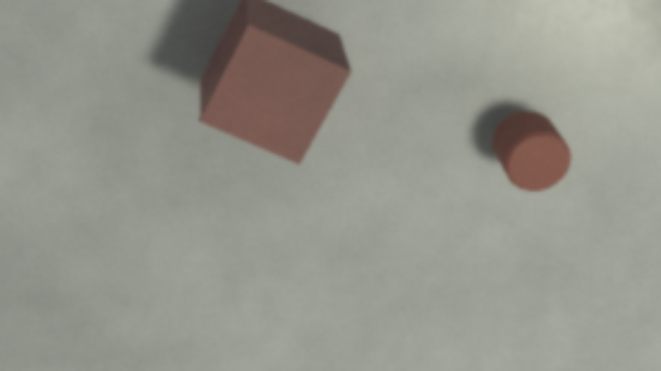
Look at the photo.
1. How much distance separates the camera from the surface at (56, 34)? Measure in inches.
about 15.8 inches
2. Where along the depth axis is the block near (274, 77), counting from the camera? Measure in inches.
about 14.8 inches
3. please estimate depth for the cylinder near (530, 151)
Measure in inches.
about 16.5 inches
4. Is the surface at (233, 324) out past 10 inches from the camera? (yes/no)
yes
